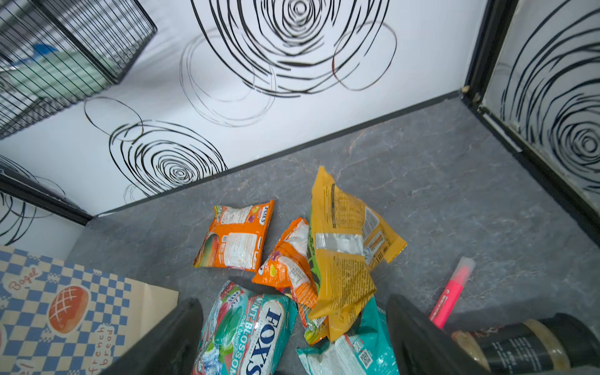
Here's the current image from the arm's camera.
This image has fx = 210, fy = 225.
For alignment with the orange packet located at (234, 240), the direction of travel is left.
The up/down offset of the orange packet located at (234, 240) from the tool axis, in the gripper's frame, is 176 mm down.
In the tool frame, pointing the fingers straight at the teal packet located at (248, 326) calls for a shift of 60 mm left and 206 mm down.
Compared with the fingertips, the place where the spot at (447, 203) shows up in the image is higher.
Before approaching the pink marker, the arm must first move 182 mm right and 152 mm down.
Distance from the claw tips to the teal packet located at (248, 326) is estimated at 244 mm.
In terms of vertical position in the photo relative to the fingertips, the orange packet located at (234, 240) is further up.
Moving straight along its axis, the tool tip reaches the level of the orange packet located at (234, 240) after 250 mm.
